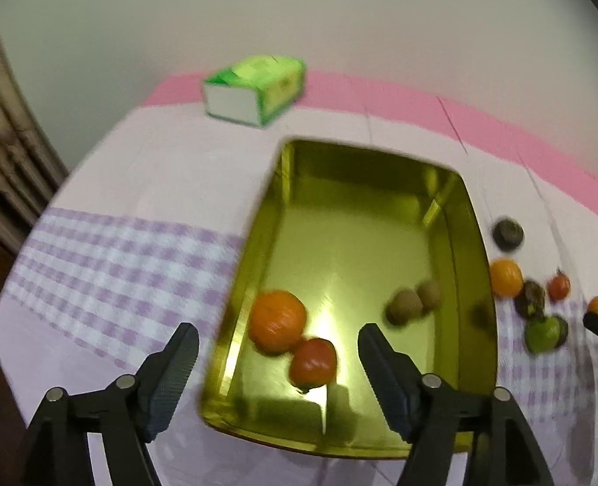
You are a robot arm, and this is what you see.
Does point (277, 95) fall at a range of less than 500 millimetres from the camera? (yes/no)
yes
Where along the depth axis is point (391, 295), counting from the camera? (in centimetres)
21 centimetres
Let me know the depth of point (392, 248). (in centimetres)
23 centimetres
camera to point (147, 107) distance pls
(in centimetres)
39 centimetres
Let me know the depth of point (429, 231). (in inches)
10 inches
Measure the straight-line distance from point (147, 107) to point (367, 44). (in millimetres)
418 millimetres
